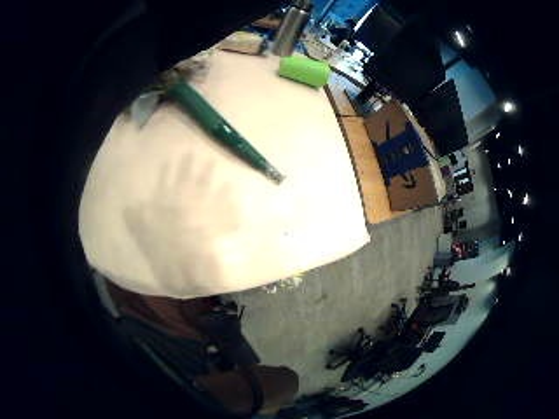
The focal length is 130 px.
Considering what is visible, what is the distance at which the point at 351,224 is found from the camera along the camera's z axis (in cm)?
26.3

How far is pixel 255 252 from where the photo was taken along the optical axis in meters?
0.189

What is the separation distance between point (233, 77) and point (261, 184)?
0.840 feet

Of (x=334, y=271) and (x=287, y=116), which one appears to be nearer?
(x=287, y=116)

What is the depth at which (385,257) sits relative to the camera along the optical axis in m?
1.344

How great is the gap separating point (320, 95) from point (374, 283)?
6.468ft

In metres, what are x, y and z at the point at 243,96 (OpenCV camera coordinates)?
(-0.078, -0.191, 0.233)

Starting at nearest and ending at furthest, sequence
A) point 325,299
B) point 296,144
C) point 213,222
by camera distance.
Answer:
point 213,222 → point 296,144 → point 325,299

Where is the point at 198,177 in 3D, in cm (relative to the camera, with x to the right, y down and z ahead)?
(-12.3, -2.0, 17.8)

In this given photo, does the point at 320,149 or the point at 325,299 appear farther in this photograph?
the point at 325,299

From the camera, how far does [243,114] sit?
0.742ft

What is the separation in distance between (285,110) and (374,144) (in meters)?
0.320

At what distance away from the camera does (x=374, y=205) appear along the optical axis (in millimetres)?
338

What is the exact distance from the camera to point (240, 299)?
0.810 meters

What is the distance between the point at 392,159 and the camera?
1.092 ft

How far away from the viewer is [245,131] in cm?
22.2

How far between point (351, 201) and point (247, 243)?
228mm

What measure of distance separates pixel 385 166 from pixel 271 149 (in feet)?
1.210

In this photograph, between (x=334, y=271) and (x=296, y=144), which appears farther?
(x=334, y=271)

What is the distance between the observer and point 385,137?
337 mm

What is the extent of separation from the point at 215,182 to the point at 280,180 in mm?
98

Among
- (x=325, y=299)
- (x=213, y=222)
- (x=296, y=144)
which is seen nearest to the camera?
(x=213, y=222)

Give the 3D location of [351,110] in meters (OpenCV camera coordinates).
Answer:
(0.247, -0.284, 0.399)
